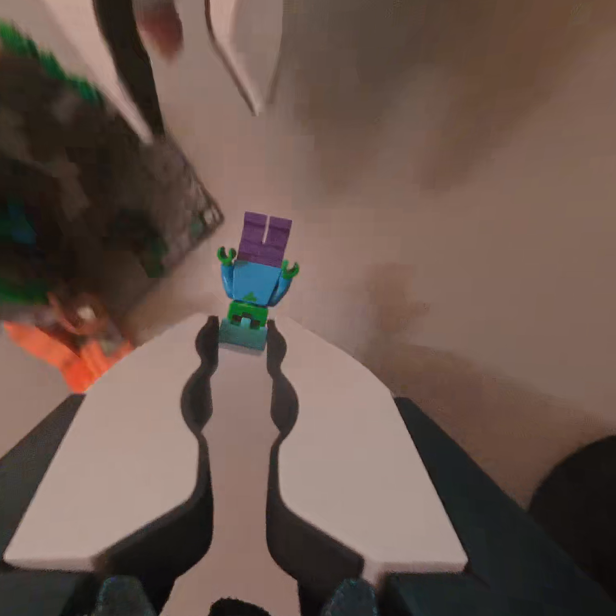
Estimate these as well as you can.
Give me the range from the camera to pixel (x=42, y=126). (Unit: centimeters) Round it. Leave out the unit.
21

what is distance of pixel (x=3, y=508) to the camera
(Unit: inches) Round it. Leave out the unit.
2

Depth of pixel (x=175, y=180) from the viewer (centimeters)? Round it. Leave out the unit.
23

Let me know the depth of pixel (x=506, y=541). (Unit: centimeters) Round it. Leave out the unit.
7

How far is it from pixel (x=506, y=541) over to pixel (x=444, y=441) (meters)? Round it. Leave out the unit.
0.02

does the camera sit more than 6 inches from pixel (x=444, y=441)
no

